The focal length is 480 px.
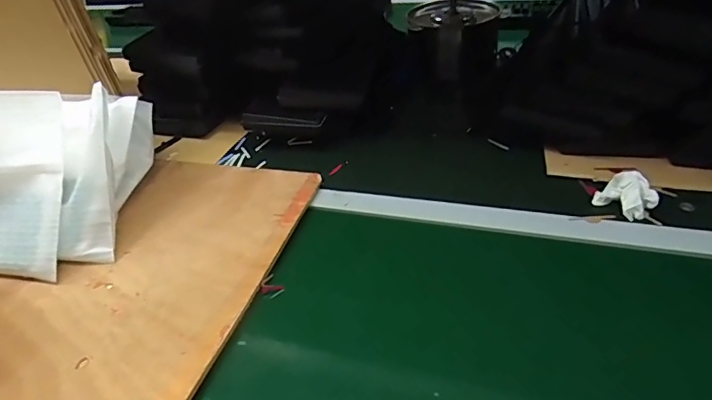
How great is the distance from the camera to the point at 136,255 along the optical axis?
0.60m

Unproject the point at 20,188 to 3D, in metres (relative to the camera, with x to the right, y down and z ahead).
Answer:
(-0.416, -0.014, 0.592)

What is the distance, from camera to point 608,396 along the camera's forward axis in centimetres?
74.3

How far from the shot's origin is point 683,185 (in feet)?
2.10

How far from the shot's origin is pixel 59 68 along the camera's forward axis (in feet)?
2.77

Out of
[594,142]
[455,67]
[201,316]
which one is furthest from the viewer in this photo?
[455,67]

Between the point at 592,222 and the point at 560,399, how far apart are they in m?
0.37

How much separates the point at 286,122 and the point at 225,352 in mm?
392

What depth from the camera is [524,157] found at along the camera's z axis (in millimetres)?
713

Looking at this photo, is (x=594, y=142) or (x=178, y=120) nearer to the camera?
(x=594, y=142)

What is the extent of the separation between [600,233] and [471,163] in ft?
0.75

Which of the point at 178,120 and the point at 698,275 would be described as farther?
the point at 178,120

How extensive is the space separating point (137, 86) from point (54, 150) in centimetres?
29.3

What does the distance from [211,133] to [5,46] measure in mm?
365

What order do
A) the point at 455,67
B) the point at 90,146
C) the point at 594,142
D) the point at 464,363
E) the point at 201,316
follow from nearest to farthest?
the point at 201,316
the point at 90,146
the point at 594,142
the point at 464,363
the point at 455,67

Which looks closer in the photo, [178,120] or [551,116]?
[551,116]

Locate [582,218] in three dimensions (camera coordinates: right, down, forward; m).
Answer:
(0.279, 0.023, 0.589)

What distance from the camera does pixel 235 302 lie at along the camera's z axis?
20.27 inches

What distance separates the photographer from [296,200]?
655mm

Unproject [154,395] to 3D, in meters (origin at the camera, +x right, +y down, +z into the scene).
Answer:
(-0.184, 0.178, 0.434)

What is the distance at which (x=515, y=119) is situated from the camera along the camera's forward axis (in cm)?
73.6

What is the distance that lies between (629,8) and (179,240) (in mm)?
624

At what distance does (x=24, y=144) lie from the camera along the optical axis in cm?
58.7
